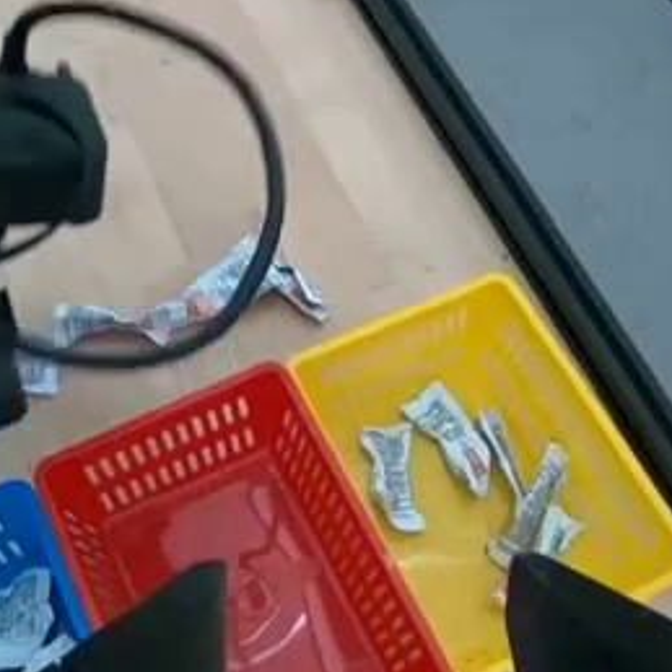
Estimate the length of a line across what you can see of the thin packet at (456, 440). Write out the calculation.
Actual span: about 5.2 cm
Edge pixels: (420, 395), (488, 480)
Span in pixels = sqrt((488 - 420)^2 + (480 - 395)^2) = 109 px
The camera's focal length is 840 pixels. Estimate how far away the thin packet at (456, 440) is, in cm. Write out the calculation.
Distance from the camera = focal length * actual span / span in pixels = 840 * 5.2 / 109 = 40.1 cm
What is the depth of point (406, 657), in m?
0.333
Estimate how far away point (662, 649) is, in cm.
7.6
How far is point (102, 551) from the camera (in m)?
0.369
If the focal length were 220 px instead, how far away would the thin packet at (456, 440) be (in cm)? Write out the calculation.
Distance from the camera = focal length * actual span / span in pixels = 220 * 5.2 / 109 = 10.5 cm
